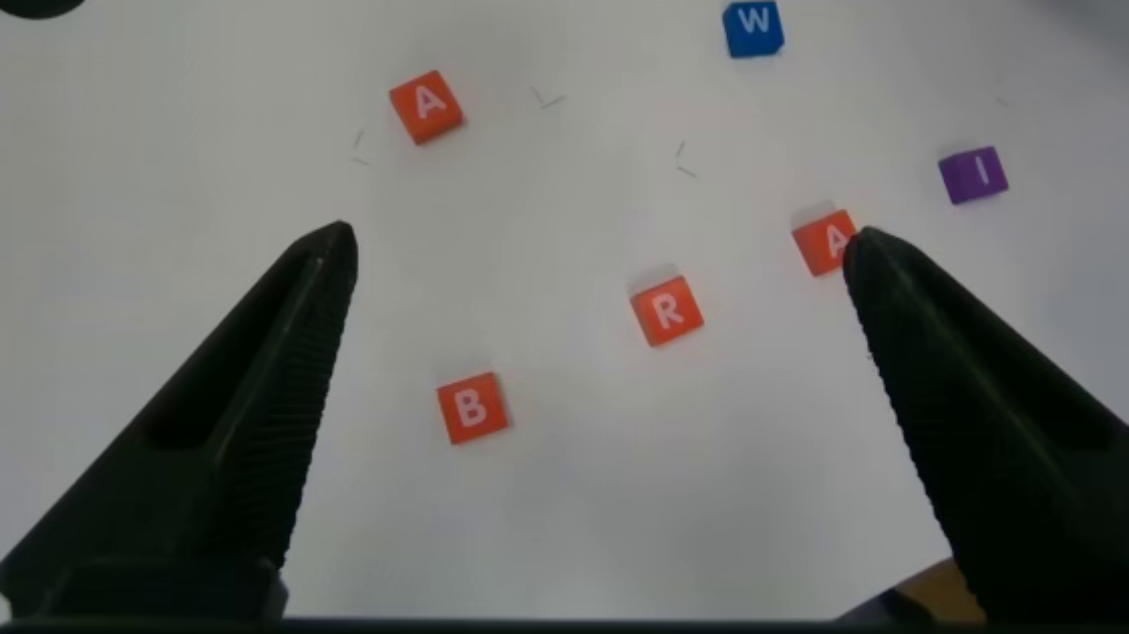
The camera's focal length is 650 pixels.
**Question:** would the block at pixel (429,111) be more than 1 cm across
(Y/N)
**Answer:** Y

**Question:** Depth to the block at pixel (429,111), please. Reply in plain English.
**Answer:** The block at pixel (429,111) sits about 35 cm away.

